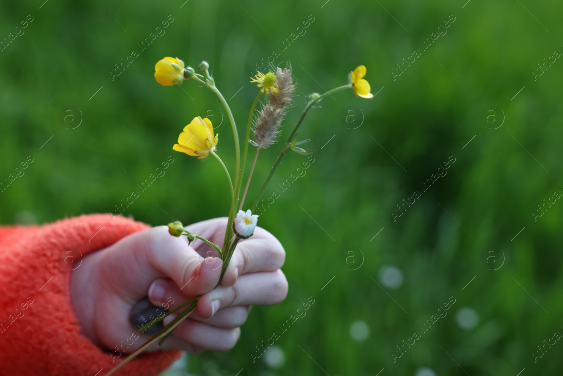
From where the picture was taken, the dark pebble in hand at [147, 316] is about 8 inches away.
